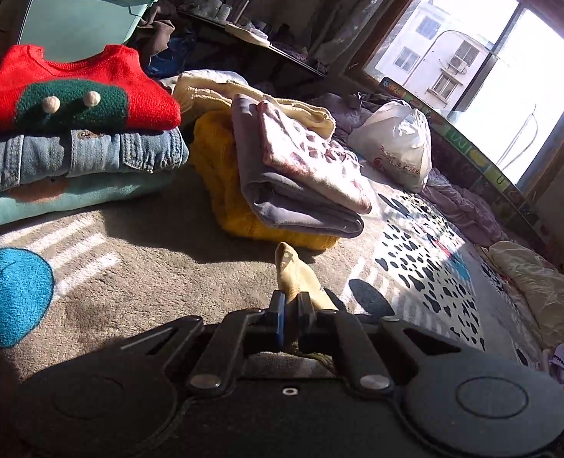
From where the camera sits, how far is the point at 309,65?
1636mm

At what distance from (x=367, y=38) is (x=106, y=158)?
6.377 feet

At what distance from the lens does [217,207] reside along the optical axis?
0.982 ft

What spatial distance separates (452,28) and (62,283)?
2227 millimetres

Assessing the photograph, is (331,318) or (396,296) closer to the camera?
(331,318)

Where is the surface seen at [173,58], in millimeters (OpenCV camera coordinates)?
(-422, -658, 902)

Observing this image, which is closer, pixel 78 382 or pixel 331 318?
pixel 78 382

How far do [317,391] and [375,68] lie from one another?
2017 mm

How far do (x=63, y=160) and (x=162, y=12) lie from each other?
41.64 inches

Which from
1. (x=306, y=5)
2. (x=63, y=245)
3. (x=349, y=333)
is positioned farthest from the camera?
(x=306, y=5)

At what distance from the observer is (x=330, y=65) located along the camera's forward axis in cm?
168.3

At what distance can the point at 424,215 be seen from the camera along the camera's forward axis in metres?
0.95

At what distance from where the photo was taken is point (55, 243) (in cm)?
18.1

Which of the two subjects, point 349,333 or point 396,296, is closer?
point 349,333

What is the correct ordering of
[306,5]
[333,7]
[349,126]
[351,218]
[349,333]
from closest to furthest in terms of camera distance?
1. [349,333]
2. [351,218]
3. [349,126]
4. [333,7]
5. [306,5]

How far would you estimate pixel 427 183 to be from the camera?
1249mm

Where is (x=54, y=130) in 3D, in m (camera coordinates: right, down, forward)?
(-0.170, -0.073, 0.153)

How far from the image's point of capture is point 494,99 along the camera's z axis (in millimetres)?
1353

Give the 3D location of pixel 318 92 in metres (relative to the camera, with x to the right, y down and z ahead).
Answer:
(0.245, -0.936, 1.789)

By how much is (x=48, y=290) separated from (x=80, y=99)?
142 millimetres

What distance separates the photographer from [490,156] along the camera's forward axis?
4.785 feet

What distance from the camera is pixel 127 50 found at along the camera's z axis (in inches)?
10.64

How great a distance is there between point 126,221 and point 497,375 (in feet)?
0.91
